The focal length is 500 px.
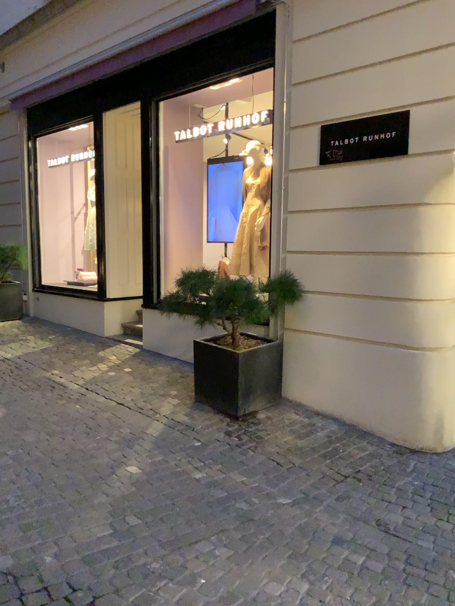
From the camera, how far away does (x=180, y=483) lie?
10.4 feet

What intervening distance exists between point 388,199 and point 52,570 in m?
3.42

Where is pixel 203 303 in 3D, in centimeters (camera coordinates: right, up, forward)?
(-19, -6, 419)

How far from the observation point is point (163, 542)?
249 centimetres

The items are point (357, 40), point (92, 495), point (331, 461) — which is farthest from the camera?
point (357, 40)

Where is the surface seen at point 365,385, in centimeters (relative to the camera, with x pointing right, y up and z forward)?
(118, -77, 429)

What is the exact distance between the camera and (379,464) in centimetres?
364

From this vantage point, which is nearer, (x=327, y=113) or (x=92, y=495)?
(x=92, y=495)

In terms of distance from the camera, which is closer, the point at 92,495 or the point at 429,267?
the point at 92,495

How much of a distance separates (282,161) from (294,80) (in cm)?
73

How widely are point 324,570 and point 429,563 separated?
578 millimetres

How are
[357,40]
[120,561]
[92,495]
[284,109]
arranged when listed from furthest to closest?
1. [284,109]
2. [357,40]
3. [92,495]
4. [120,561]

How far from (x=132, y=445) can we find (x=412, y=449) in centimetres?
216

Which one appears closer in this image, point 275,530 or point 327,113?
point 275,530

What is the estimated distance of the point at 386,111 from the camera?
4.01 m

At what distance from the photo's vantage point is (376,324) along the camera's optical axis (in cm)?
420

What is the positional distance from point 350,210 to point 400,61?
1196mm

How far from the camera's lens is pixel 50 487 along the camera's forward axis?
2.93 m

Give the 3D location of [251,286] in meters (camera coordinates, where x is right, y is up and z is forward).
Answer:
(0.20, 0.08, 4.05)

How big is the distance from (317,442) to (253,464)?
664mm

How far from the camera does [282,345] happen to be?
4.83 meters

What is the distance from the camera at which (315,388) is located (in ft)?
15.2

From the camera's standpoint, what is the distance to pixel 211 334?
15.3 feet
